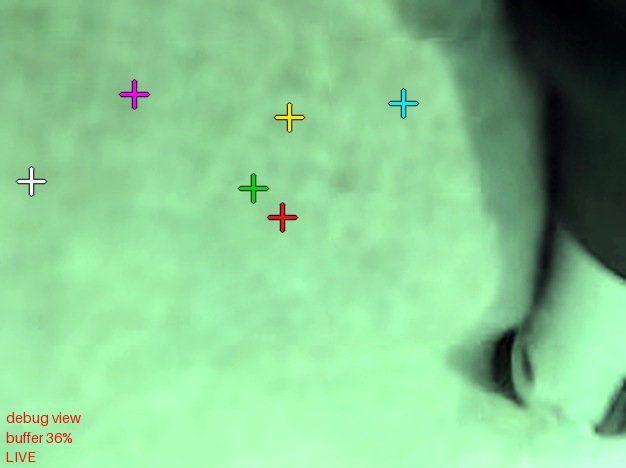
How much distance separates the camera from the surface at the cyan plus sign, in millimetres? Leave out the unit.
97
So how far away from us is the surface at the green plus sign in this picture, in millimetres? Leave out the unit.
100
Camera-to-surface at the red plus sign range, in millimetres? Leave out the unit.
104
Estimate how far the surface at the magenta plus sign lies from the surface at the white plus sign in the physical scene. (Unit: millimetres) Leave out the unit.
14
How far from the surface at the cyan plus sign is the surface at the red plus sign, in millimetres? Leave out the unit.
23
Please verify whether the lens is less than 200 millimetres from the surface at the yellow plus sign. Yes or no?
Yes.
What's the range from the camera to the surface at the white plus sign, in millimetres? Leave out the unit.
91
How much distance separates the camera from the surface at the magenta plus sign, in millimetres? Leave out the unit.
90
